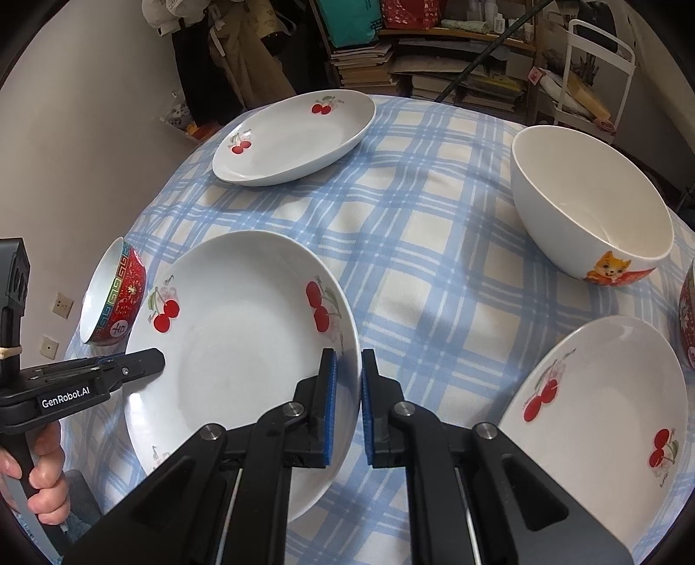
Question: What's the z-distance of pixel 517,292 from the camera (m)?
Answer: 0.143 m

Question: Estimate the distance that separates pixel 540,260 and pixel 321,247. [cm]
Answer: 15.6 cm

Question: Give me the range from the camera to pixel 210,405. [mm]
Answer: 149 mm

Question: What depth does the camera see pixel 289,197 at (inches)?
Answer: 8.7 in

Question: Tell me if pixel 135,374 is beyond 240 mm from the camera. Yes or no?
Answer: no

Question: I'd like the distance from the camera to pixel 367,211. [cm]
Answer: 19.0 cm

